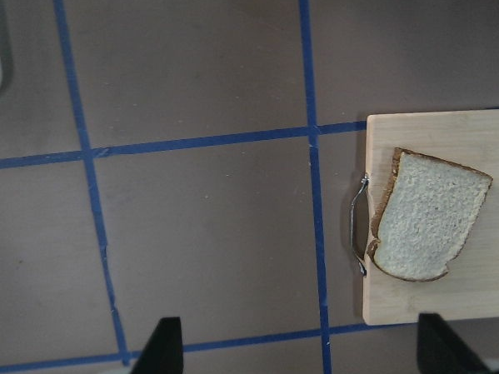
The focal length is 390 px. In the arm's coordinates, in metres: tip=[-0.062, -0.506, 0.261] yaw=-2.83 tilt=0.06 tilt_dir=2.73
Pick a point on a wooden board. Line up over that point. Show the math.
Wooden board: at (487, 282)
Spot straight below the gripper: (268, 199)
Gap right in the image ≈ 0.247 m
Gap up in the image ≈ -0.103 m
Image right, in the arm's axes = (cos(yaw), sin(yaw)) = (cos(-2.83), sin(-2.83)) = (-0.952, -0.307)
Image up, in the arm's axes = (-sin(yaw), cos(yaw)) = (0.307, -0.952)
Move = gap right * image right + gap up * image up = 0.247 * (-0.952, -0.307) + (-0.103) * (0.307, -0.952) = (-0.267, 0.022) m
New position = tip + move = (-0.062, -0.506) + (-0.267, 0.022) = (-0.329, -0.484) m
Distance to move = sqrt((-0.267)^2 + 0.022^2) = 0.268 m
Lined up before moving (within 0.02 m)? 0.268 >= 0.02, so no
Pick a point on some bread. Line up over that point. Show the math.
Bread: at (434, 197)
Spot straight below the gripper: (268, 199)
Gap right in the image ≈ 0.170 m
Gap up in the image ≈ 0.003 m
Image right, in the arm's axes = (cos(yaw), sin(yaw)) = (cos(-2.83), sin(-2.83)) = (-0.952, -0.307)
Image up, in the arm's axes = (-sin(yaw), cos(yaw)) = (0.307, -0.952)
Move = gap right * image right + gap up * image up = 0.170 * (-0.952, -0.307) + 0.003 * (0.307, -0.952) = (-0.161, -0.055) m
New position = tip + move = (-0.062, -0.506) + (-0.161, -0.055) = (-0.223, -0.561) m
Distance to move = sqrt((-0.161)^2 + (-0.055)^2) = 0.170 m
Lined up before moving (within 0.02 m)? 0.170 >= 0.02, so no
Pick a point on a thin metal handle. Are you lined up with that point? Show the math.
Thin metal handle: at (365, 179)
Spot straight below the gripper: (268, 199)
Gap right in the image ≈ 0.105 m
Gap up in the image ≈ 0.020 m
Image right, in the arm's axes = (cos(yaw), sin(yaw)) = (cos(-2.83), sin(-2.83)) = (-0.952, -0.307)
Image up, in the arm's axes = (-sin(yaw), cos(yaw)) = (0.307, -0.952)
Move = gap right * image right + gap up * image up = 0.105 * (-0.952, -0.307) + 0.020 * (0.307, -0.952) = (-0.094, -0.051) m
New position = tip + move = (-0.062, -0.506) + (-0.094, -0.051) = (-0.156, -0.557) m
Distance to move = sqrt((-0.094)^2 + (-0.051)^2) = 0.107 m
Lined up (within 0.02 m)? 0.107 >= 0.02, so no
